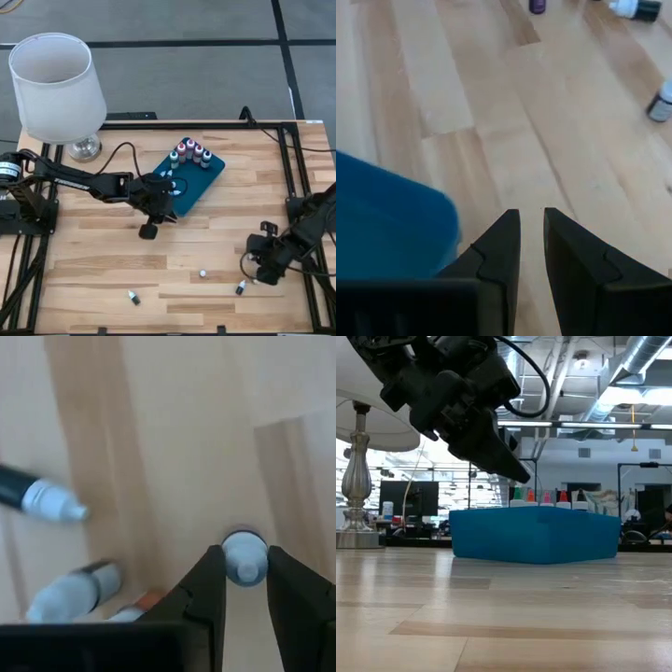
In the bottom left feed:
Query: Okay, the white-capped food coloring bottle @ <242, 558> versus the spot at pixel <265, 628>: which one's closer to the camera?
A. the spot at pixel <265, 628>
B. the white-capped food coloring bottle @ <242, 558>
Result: B
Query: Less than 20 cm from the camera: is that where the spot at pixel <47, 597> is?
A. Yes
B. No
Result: A
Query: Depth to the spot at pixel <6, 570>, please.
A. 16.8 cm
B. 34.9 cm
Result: A
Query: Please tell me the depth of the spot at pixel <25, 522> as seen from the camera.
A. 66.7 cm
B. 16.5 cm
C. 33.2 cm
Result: B
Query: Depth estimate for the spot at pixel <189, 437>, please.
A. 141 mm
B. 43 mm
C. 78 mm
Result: A
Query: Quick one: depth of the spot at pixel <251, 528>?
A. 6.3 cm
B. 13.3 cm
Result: B
